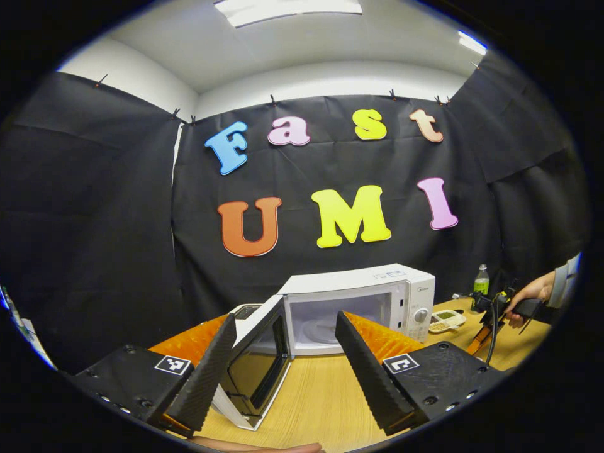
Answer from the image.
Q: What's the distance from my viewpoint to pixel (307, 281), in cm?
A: Roughly 56.0 centimeters from the viewpoint.
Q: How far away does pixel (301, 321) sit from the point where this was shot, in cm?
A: That's 44.9 centimeters.
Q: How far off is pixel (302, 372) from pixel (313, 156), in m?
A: Around 0.968 meters.
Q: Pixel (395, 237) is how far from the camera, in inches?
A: That's 32.4 inches.
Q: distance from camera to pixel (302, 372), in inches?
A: Depth: 14.7 inches.
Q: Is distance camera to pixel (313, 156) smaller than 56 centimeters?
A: no
